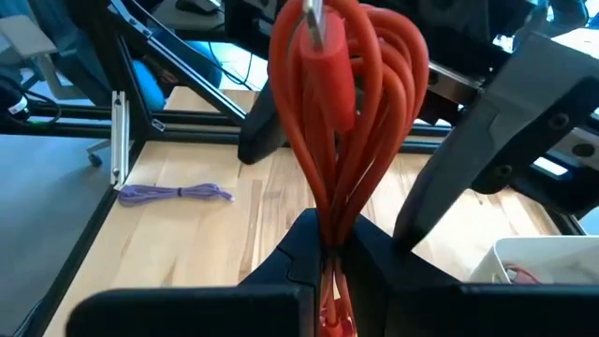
Question: From where the camera is, is pixel (459, 26) the more distant one compared to pixel (336, 60)? True or false?
Answer: true

Question: How far back from the lens is the red plug at (324, 69)? Use mm.
Answer: 64 mm

Question: delta depth pixel (15, 182) vs pixel (113, 42)? Use mm.
Answer: 1057 mm

Question: Please compare pixel (533, 129) and pixel (121, 230) and say which is nearer to the camera.
Answer: pixel (533, 129)

Question: Could you estimate how far pixel (462, 156) is from the camera? Use mm.
Answer: 90 mm

